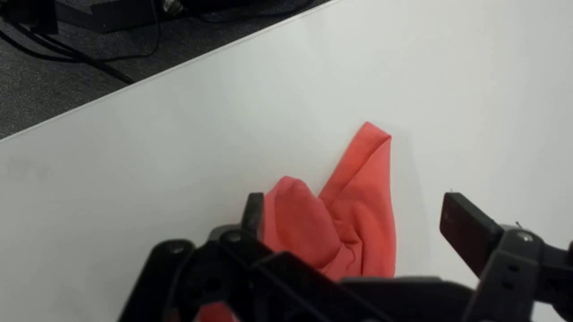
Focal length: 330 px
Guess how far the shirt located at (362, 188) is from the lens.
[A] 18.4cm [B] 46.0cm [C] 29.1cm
[C]
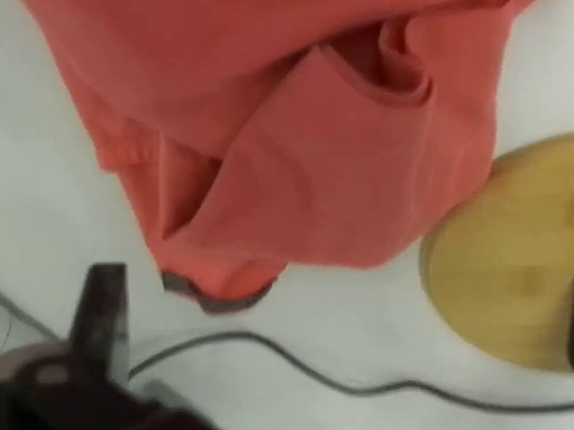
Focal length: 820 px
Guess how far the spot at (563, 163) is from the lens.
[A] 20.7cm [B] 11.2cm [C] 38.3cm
[C]
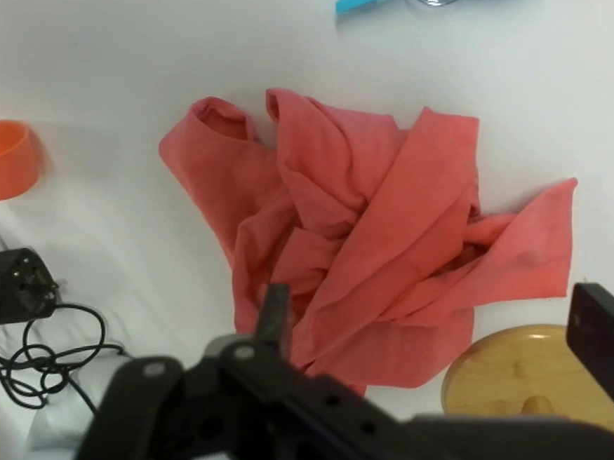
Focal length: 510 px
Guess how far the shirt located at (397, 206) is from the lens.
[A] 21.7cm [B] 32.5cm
[B]
